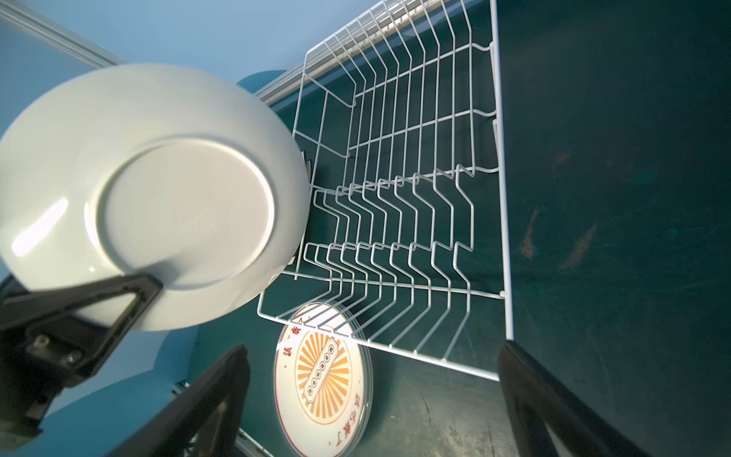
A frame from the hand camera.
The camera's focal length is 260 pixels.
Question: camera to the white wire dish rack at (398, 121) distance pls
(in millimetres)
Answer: 441mm

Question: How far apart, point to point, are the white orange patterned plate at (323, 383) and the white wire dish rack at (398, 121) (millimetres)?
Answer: 411mm

